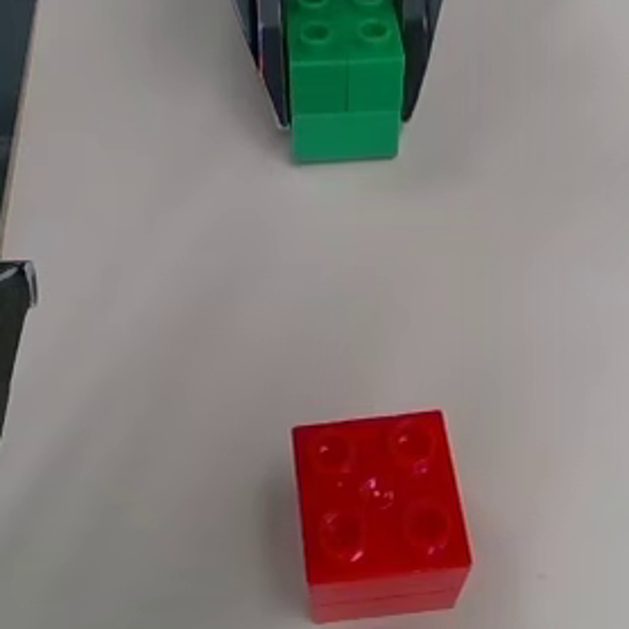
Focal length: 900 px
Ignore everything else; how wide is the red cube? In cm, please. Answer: 3.1
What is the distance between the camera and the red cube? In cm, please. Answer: 16.6
